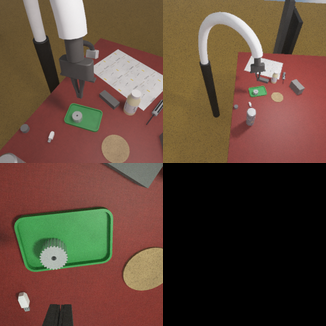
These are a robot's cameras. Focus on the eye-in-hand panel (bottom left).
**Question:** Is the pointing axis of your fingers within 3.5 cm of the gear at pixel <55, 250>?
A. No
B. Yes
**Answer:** B

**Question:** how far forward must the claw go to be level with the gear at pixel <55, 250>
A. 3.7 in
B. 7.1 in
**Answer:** A

